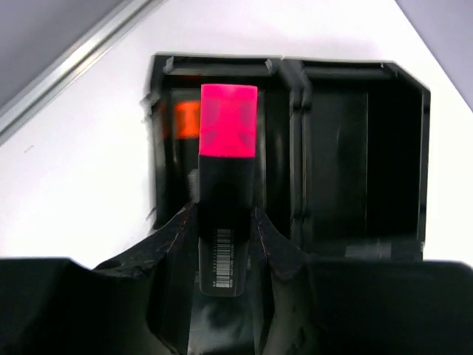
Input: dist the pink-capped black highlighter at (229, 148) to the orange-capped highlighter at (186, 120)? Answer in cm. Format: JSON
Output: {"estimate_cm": 16.4}
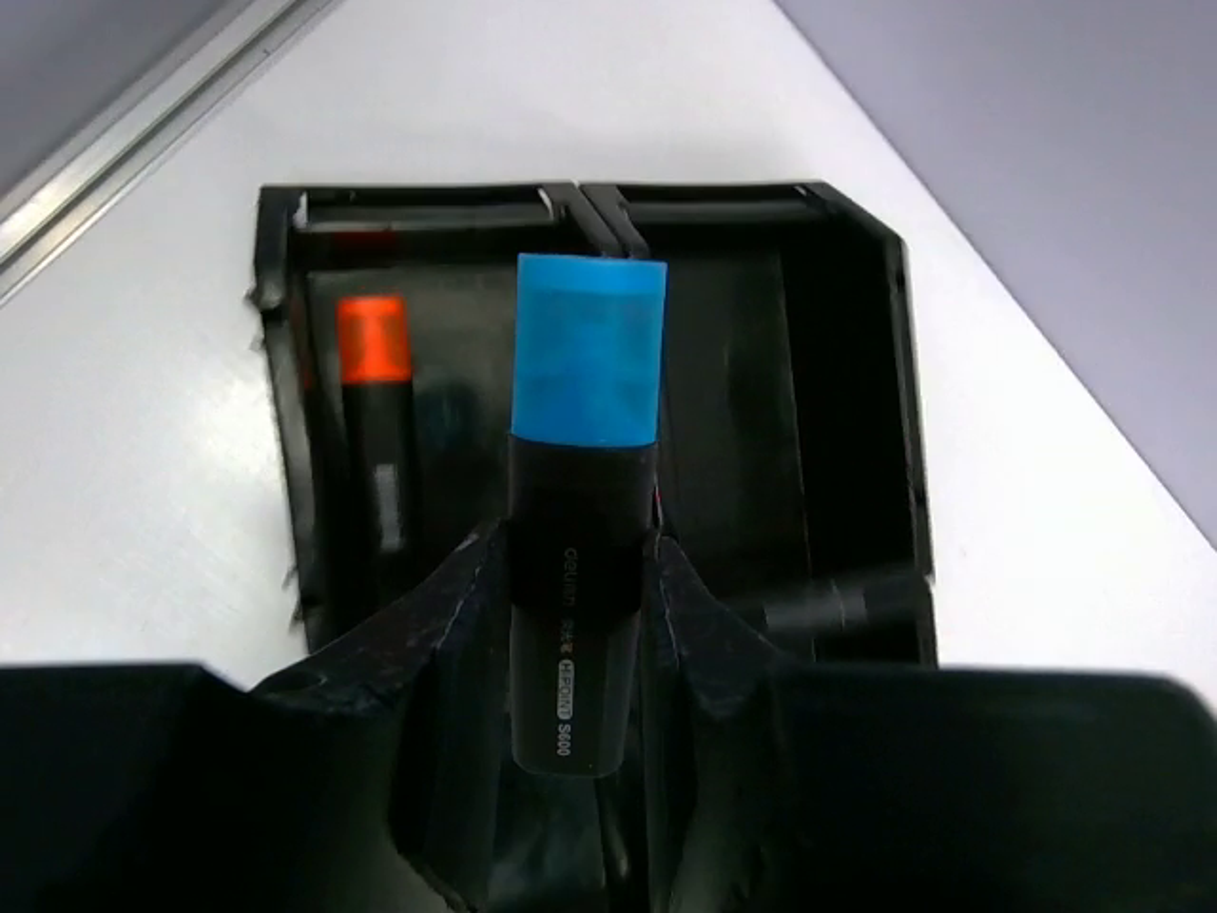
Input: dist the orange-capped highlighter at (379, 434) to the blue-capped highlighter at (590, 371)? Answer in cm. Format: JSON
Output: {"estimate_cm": 19.3}
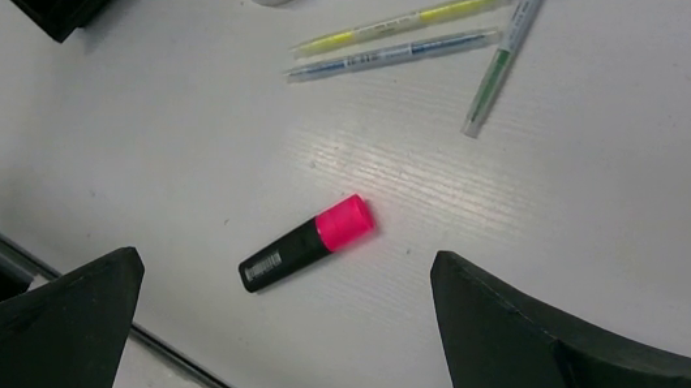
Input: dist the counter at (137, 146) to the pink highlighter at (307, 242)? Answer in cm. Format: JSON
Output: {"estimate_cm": 20.5}
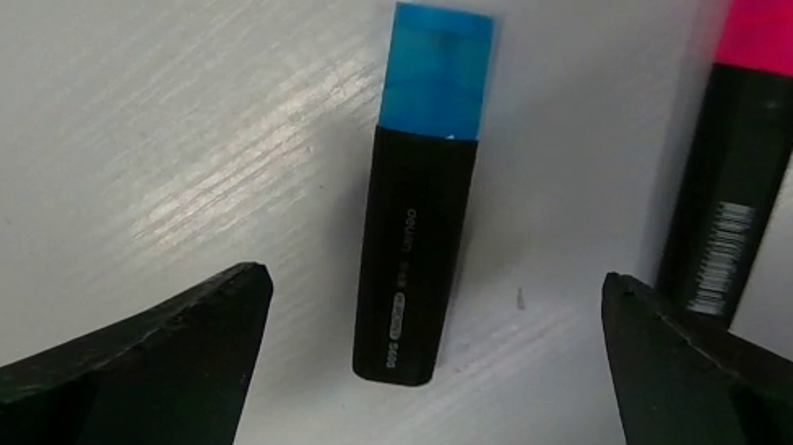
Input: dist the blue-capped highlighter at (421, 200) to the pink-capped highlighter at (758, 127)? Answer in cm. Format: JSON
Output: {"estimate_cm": 9.0}
